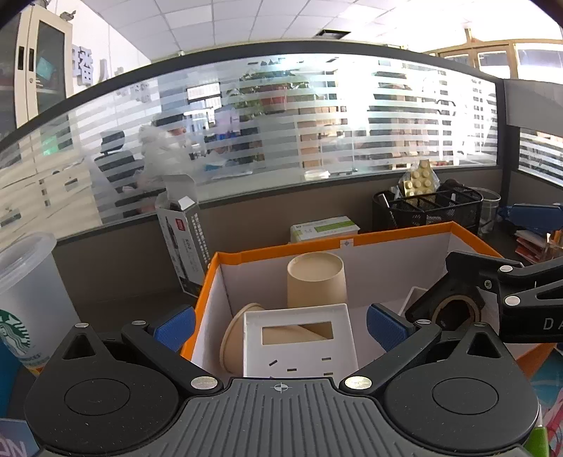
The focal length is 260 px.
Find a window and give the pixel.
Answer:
(297, 343)

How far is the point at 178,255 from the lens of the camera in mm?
340

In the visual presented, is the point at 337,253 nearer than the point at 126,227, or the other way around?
the point at 337,253

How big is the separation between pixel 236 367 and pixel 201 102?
31.9cm

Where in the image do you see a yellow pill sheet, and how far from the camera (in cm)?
(421, 179), 39.8 cm

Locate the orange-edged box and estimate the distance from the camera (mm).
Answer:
(317, 243), 269 mm

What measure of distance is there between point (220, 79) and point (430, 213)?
1.101 ft

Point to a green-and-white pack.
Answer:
(324, 227)

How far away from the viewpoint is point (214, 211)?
366mm

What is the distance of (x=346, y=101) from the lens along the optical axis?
34.0cm

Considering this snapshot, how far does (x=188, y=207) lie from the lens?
292 millimetres

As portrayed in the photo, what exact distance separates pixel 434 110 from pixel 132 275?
586 millimetres

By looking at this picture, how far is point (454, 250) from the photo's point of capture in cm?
26.7

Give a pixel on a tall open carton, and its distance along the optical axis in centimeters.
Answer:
[185, 239], 31.0 centimeters

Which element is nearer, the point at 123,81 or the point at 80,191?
the point at 123,81

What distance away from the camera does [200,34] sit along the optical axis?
9.241 ft

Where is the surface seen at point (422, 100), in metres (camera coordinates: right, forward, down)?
(0.241, 0.355, -0.243)

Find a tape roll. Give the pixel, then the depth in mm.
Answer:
(456, 311), 205 mm

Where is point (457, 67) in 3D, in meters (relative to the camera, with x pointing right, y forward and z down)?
(0.336, 0.332, -0.335)

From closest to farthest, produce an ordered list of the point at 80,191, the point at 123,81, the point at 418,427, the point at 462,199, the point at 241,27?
the point at 418,427 < the point at 123,81 < the point at 80,191 < the point at 462,199 < the point at 241,27

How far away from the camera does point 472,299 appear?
0.606 feet

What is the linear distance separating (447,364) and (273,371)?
0.488 feet

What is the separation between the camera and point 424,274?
0.29 meters
